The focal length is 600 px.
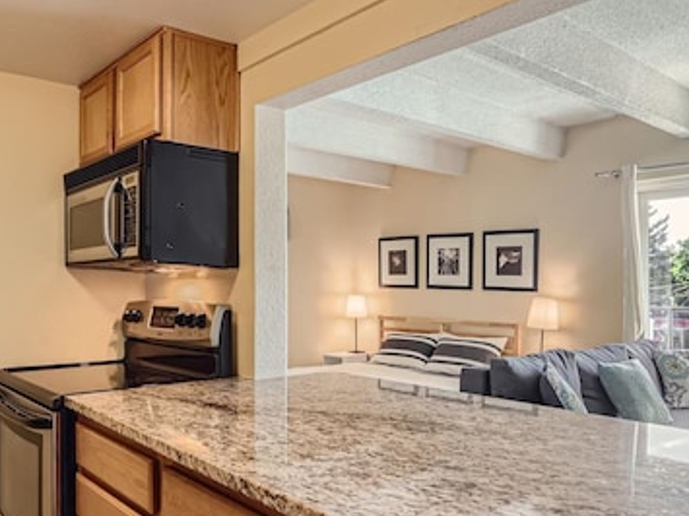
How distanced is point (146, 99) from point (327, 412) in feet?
3.98

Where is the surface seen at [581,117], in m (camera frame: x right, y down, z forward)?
(1.65, -0.99, 4.66)

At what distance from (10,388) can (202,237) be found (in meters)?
0.87

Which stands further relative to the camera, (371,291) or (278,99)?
(371,291)

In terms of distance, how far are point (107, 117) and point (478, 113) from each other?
2585 millimetres

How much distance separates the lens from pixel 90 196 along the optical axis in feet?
7.09

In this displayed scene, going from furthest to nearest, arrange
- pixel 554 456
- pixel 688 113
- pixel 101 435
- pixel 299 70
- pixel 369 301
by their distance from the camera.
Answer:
pixel 369 301, pixel 688 113, pixel 299 70, pixel 101 435, pixel 554 456

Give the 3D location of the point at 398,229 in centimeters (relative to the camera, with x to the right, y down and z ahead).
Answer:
(48, -26, 580)

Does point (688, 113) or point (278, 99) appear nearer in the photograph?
point (278, 99)

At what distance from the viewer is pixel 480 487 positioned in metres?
1.03

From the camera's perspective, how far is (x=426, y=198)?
564 centimetres

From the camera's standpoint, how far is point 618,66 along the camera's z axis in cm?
340

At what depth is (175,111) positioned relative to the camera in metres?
1.98

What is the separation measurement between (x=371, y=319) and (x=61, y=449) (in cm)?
440

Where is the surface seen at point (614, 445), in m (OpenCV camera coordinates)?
(0.57, 0.40, 1.37)

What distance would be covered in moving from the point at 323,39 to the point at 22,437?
5.20 ft

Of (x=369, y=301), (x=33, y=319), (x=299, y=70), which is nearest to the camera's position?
(x=299, y=70)

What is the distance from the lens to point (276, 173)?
2.15 m

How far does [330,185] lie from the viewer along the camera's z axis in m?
5.93

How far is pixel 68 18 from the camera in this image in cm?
183

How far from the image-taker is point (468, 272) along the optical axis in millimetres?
5312

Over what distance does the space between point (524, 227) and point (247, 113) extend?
11.3ft

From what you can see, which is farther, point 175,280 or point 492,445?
point 175,280
